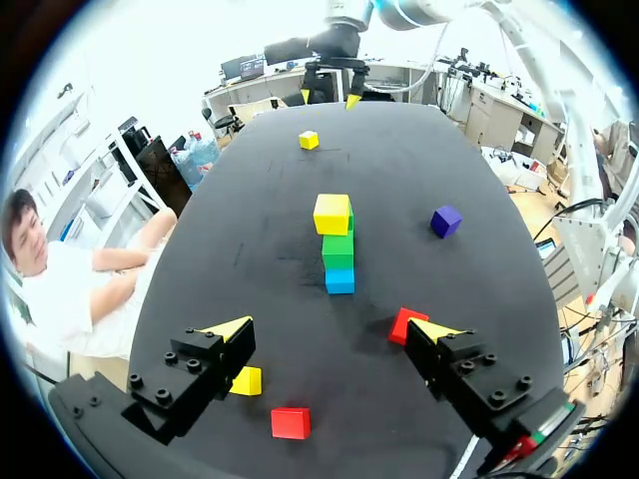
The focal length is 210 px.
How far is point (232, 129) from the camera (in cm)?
212.1
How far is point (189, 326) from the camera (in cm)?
22.4
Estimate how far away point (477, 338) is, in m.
0.061
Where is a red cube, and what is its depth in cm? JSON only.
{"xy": [290, 421], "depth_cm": 13.7}
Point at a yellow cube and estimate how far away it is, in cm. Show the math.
Position in the image: (331, 210)
Opposite edges: (331, 195), (331, 235)
Apparent span = 235 - 195 = 40 px
Actual span ≈ 3.9 cm
Depth = focal length * actual span / apparent span = 210 * 3.9 / 40 = 20.5 cm
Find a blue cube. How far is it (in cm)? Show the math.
Position in the image: (340, 279)
Opposite edges: (325, 281), (353, 281)
Apparent span = 353 - 325 = 28 px
Actual span ≈ 2.9 cm
Depth = focal length * actual span / apparent span = 210 * 2.9 / 28 = 21.8 cm
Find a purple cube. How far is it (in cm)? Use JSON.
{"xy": [446, 219], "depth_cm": 24.7}
